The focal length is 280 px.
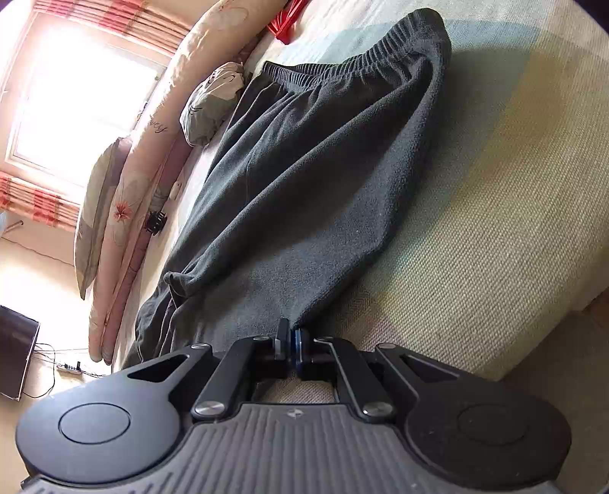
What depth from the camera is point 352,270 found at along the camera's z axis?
131mm

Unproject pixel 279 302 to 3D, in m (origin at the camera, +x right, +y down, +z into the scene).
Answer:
(-0.009, 0.023, 0.161)

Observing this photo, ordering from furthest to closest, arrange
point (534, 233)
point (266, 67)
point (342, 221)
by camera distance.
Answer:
point (266, 67) → point (342, 221) → point (534, 233)

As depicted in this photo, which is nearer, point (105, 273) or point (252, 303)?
point (252, 303)

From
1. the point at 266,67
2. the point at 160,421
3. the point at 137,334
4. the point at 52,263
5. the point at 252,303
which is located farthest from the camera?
the point at 52,263

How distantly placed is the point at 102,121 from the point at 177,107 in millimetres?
2104

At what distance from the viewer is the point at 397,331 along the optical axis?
111mm

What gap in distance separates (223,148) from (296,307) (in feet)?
0.884

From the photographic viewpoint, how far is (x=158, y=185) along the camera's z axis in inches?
33.79

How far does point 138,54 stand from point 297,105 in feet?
8.402

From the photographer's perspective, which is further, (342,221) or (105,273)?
(105,273)

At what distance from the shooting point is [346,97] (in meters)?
0.161

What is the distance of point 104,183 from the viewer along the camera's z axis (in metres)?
0.851

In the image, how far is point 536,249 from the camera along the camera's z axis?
0.071m

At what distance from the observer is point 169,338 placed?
0.296 m

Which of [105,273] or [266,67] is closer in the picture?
[266,67]

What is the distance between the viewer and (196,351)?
8.6cm

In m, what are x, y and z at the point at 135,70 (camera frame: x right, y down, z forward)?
(-1.427, -1.703, 1.790)

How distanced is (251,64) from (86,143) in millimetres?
2454

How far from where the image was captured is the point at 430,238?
0.110 m

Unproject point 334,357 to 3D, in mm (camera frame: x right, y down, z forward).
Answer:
(13, 31, 89)

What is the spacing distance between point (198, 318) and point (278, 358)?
7.57 inches

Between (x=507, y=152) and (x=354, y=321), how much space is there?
0.342 ft
